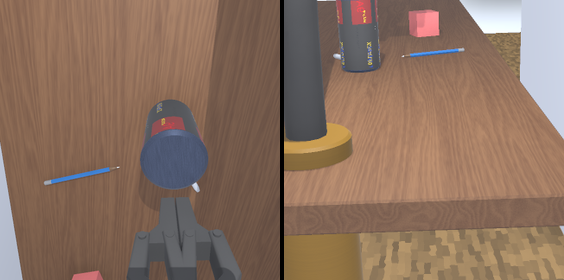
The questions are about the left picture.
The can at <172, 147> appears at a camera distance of 0.215 m.
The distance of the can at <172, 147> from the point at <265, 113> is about 0.181 m.
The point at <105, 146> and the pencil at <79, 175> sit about 0.066 m from each other.
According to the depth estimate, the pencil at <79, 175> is 0.375 m from the camera.
